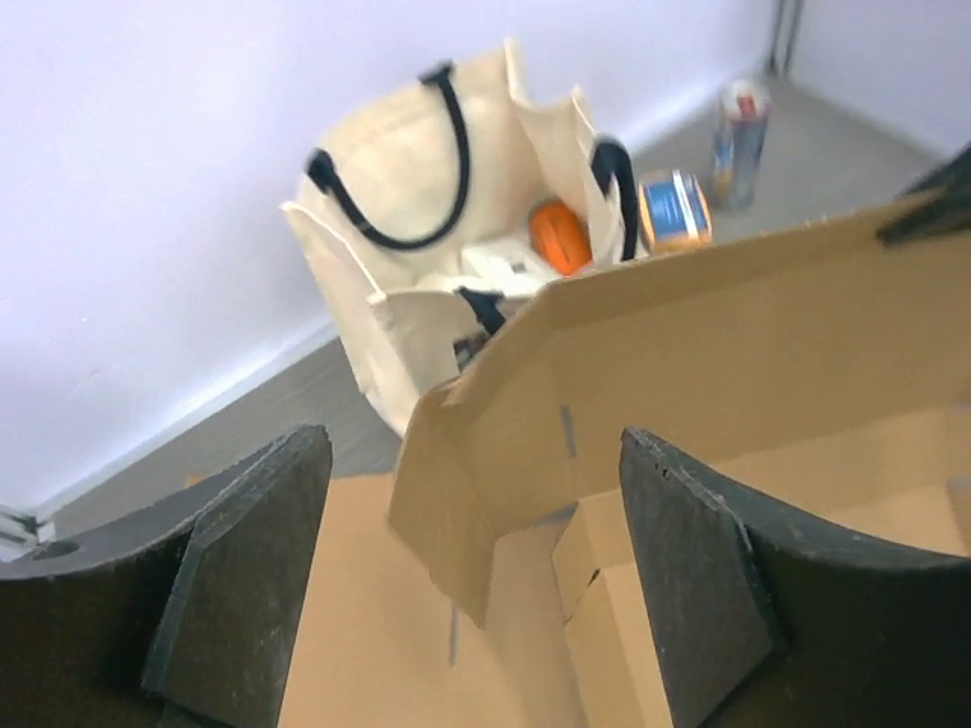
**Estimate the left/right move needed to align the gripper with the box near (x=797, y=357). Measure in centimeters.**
Right 16.0 centimeters.

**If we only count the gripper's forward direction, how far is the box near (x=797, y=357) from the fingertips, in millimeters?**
111 millimeters.

